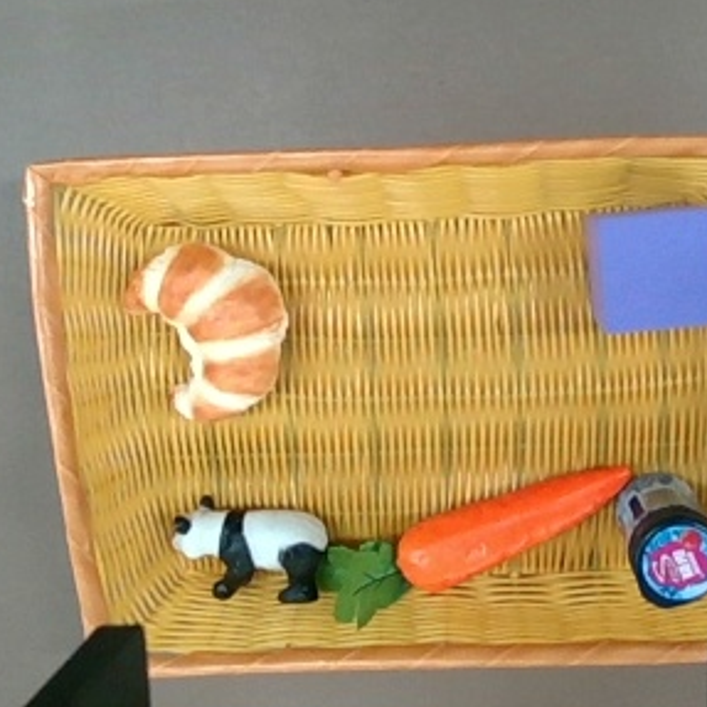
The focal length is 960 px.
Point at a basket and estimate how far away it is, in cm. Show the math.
Location: (449, 375)
Opposite edges: (407, 149), (427, 666)
Size in the image = sqrt((427 - 407)**2 + (666 - 149)**2) = 517 px
Real size ~ 28.0 cm
Distance = focal length * real size / size in the image = 960 * 28.0 / 517 = 52.0 cm
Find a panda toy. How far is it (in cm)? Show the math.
Location: (264, 538)
Opposite edges: (172, 540), (318, 564)
Size in the image = sqrt((318 - 172)**2 + (564 - 540)**2) = 148 px
Real size ~ 8.8 cm
Distance = focal length * real size / size in the image = 960 * 8.8 / 148 = 57.1 cm
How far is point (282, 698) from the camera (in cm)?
59.6
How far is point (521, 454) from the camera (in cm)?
57.0
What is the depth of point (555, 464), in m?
0.569
